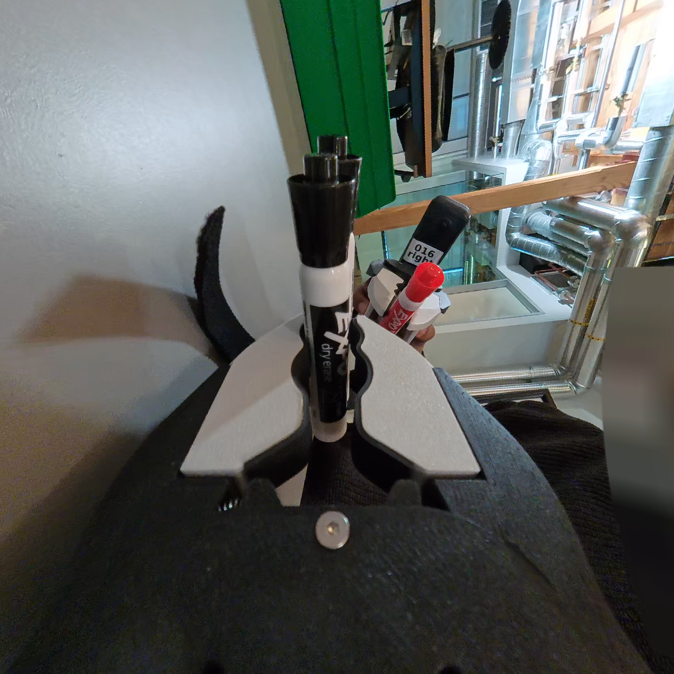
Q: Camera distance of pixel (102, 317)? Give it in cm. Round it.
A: 8 cm.
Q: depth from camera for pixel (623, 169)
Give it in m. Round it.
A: 2.35 m.
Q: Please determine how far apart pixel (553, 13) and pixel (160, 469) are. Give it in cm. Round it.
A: 517 cm.
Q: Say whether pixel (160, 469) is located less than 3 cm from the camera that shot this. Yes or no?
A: No.
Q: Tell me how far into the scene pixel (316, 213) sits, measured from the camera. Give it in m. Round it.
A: 0.08 m.
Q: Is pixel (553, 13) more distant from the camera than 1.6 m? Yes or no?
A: Yes.
